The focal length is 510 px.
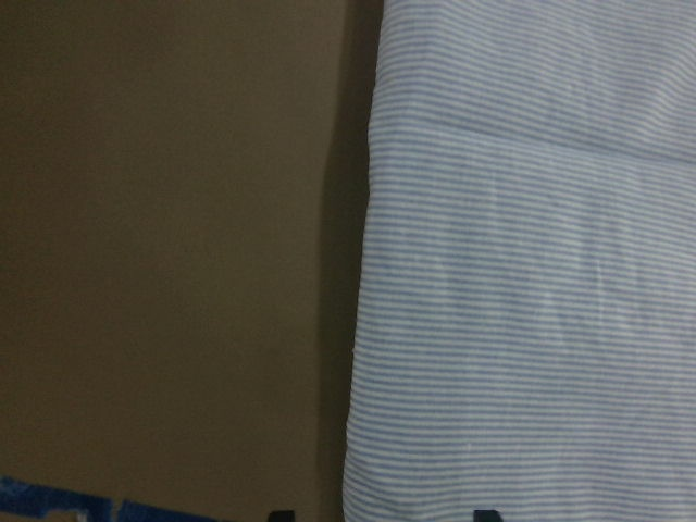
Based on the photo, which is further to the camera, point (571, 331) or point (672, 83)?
point (672, 83)

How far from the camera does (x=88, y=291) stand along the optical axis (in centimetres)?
15.9

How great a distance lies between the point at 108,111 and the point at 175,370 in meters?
0.086

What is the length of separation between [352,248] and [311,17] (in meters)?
0.081

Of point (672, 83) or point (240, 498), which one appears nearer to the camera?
point (240, 498)

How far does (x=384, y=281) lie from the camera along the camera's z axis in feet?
0.524

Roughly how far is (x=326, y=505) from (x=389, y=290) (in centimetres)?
7.6

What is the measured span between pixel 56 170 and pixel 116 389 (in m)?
0.072

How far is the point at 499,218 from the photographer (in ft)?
0.559

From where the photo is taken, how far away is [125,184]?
16.3 cm

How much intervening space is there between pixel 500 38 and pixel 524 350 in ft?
0.355

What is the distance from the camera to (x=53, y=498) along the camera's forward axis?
0.155m

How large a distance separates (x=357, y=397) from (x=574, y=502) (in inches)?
3.37

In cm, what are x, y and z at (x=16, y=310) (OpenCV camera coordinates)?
(-10.3, 1.4, 15.6)

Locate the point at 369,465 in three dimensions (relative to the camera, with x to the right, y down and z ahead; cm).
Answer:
(0.6, 6.2, 15.6)

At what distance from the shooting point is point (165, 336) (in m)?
0.163

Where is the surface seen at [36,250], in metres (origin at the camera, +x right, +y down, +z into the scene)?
(-0.097, -0.004, 0.157)

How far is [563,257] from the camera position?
176 mm

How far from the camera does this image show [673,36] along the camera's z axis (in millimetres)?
197

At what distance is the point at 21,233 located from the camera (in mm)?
157
